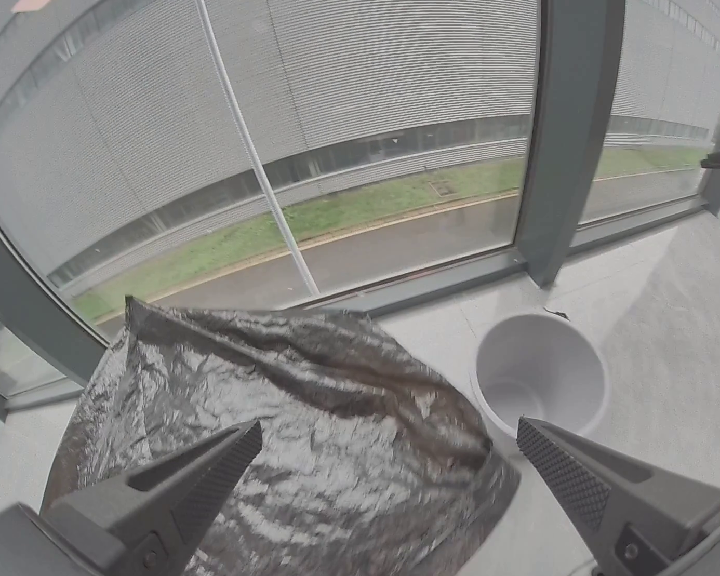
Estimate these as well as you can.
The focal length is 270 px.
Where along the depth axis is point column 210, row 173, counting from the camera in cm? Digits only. 49.1
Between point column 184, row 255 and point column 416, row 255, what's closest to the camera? point column 184, row 255
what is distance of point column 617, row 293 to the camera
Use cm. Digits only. 62.3
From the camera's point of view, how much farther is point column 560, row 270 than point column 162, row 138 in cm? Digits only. 32.1
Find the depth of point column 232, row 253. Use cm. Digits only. 63.4
